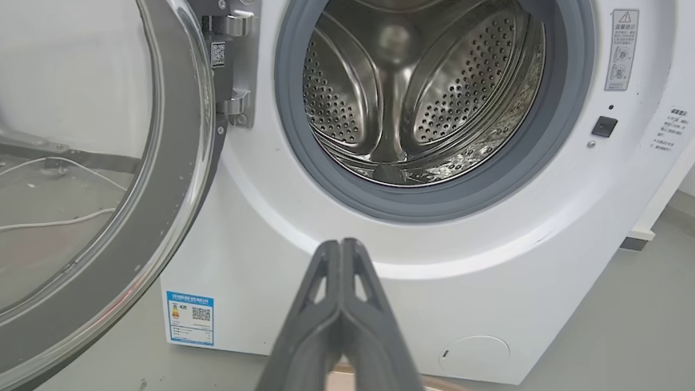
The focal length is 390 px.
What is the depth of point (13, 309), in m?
0.278
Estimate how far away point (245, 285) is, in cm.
55.6
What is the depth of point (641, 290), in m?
1.049
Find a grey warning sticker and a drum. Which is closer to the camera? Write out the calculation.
Grey warning sticker: pixel (622, 48), depth ~ 39.7 cm
Drum: pixel (415, 79), depth ~ 78.6 cm
Comparison: 39.7 < 78.6
Closer: grey warning sticker
